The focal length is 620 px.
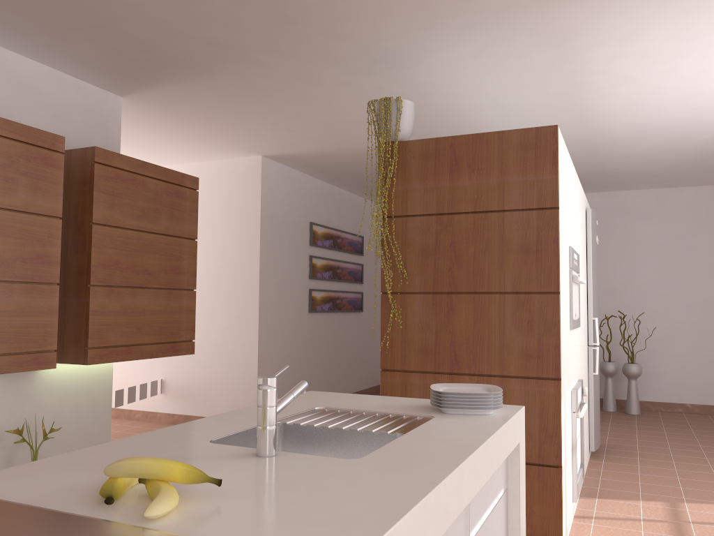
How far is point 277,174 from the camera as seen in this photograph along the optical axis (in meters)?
5.90

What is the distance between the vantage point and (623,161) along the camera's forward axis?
5758 mm

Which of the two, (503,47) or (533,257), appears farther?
(503,47)

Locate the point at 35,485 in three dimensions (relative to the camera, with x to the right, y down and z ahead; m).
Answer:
(-0.58, 0.39, 1.12)

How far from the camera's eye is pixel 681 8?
282 cm

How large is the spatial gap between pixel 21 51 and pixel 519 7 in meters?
2.63

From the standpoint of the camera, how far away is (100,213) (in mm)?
3435

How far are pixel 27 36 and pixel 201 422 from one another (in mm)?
2506

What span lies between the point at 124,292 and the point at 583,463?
2.96 m

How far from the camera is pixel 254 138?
5.08 m

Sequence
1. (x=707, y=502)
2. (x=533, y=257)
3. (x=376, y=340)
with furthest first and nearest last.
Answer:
(x=376, y=340) → (x=707, y=502) → (x=533, y=257)

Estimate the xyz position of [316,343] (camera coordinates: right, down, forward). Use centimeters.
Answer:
(-43, 80, 657)

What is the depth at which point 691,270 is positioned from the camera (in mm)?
6848

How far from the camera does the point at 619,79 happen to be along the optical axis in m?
3.71

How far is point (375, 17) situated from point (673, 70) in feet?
6.01

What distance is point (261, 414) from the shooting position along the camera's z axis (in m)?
1.36

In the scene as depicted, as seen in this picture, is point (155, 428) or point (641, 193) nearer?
point (155, 428)

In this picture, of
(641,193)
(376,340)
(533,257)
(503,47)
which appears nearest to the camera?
(533,257)

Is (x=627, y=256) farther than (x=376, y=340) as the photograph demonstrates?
No

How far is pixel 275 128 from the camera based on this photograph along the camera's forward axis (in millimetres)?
4792

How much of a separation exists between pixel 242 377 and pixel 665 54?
13.5 feet

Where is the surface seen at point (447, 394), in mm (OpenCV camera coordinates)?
(282, 393, 1918)

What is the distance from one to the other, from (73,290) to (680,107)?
159 inches
